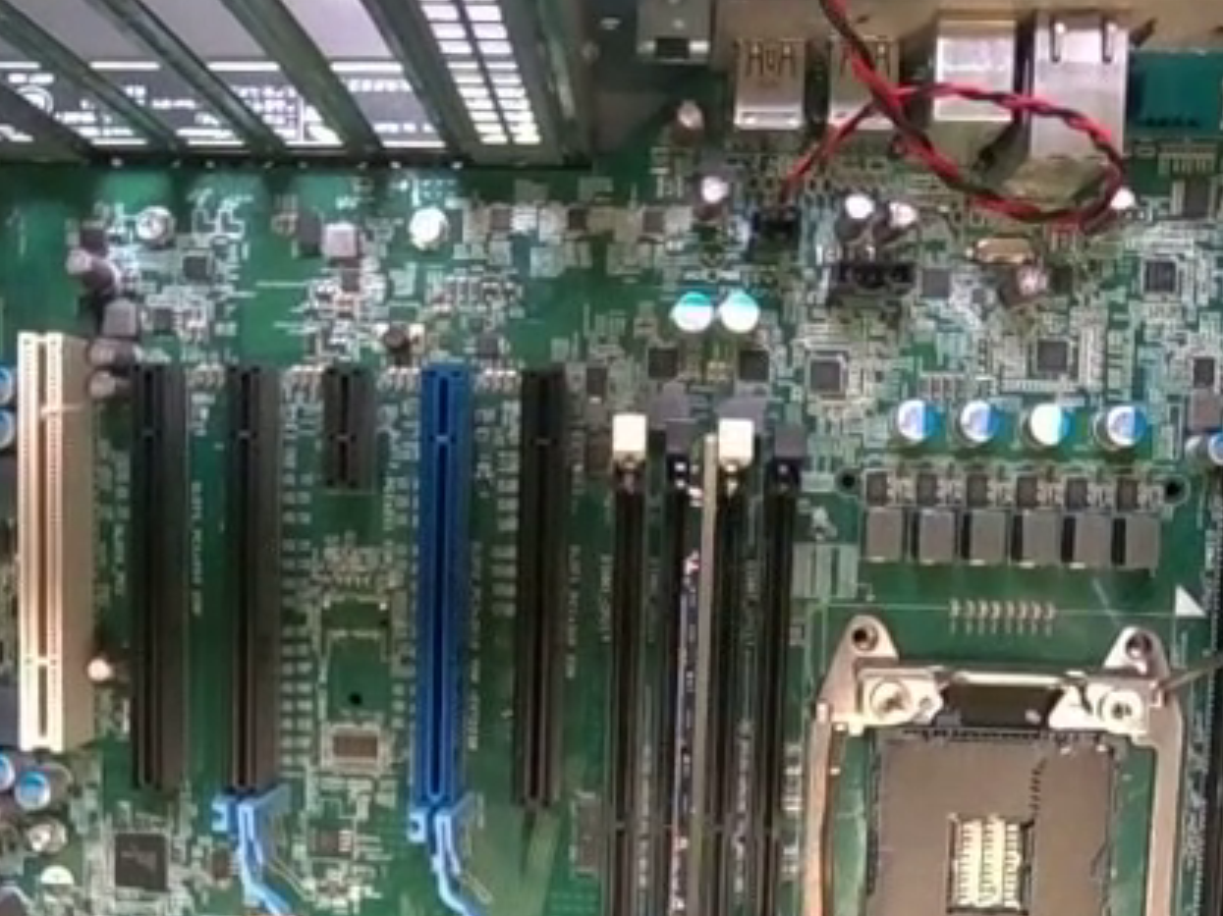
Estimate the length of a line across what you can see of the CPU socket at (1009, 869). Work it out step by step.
Actual size: about 7.9 cm
Edges: (801, 861), (1175, 877)
Size in the image = sqrt((1175 - 801)^2 + (877 - 861)^2) = 374 px
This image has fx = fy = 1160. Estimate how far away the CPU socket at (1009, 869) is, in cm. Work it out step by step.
Depth = focal length * actual size / size in the image = 1160 * 7.9 / 374 = 24.5 cm
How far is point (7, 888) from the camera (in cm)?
25.7
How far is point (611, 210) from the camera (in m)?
0.24
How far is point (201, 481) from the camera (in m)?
0.25
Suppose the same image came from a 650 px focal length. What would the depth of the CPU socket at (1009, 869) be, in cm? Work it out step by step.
Depth = focal length * actual size / size in the image = 650 * 7.9 / 374 = 13.7 cm
